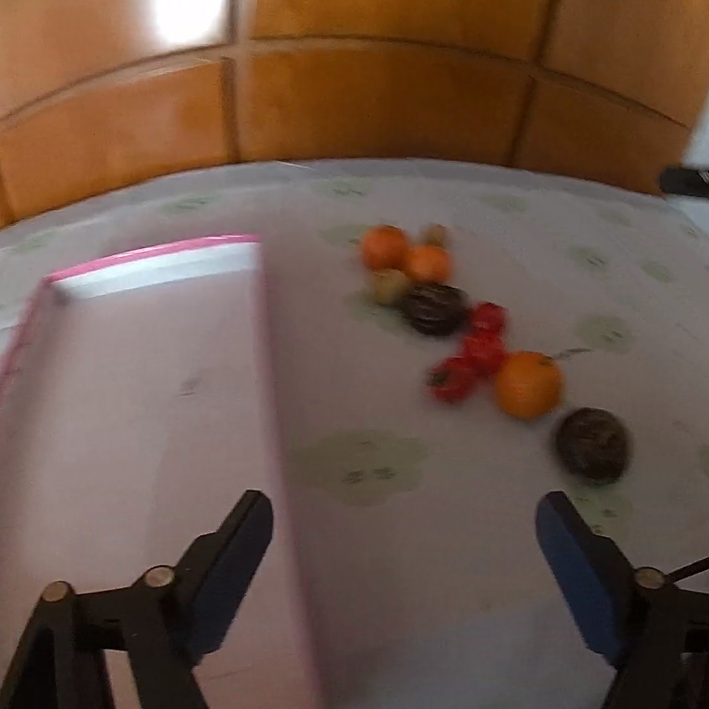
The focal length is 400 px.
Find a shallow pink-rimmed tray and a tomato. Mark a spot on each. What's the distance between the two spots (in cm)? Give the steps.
Shallow pink-rimmed tray: pixel (128, 423), depth ~ 18.5 cm
Tomato: pixel (452, 379), depth ~ 22.3 cm
Gap across the image ~ 18.5 cm
Depth gap = 22.3 - 18.5 = 3.8 cm
Distance = sqrt(gap across the image**2 + depth gap**2) = sqrt(18.5**2 + 3.8**2) = 18.9 cm
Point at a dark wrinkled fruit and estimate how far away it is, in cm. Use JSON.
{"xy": [593, 441], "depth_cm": 20.5}
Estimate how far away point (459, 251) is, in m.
0.339
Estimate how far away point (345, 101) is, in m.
0.396
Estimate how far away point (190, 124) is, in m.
0.356
